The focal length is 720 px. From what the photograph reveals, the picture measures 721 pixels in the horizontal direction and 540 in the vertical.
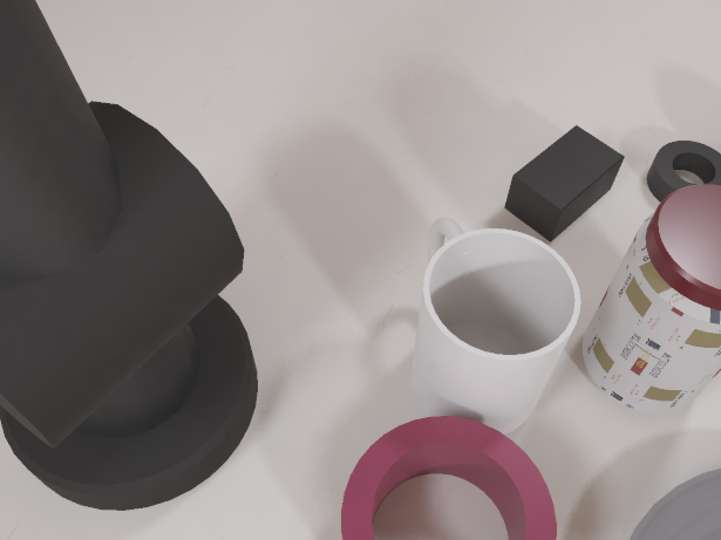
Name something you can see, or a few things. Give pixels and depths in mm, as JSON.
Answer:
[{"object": "jar", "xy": [688, 296], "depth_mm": 336}, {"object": "mug", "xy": [490, 314], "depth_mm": 451}, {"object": "box", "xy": [563, 182], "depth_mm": 488}]

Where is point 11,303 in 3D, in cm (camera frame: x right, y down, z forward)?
(-12.7, 1.2, 26.8)

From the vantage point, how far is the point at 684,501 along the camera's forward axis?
0.382 metres

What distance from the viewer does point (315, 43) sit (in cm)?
62.8

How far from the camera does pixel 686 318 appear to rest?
0.343m

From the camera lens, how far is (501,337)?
17.95 inches

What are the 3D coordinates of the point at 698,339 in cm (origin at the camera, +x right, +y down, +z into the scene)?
(16.9, 3.5, 35.1)

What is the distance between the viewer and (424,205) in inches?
20.63

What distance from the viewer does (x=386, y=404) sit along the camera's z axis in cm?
43.4

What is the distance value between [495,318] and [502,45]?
11.52 inches

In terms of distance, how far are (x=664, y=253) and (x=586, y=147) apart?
18.8 centimetres

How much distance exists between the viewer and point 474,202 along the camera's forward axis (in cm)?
52.6

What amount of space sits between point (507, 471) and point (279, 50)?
0.416m

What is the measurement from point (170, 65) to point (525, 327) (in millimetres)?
375

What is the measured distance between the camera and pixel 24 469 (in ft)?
1.353
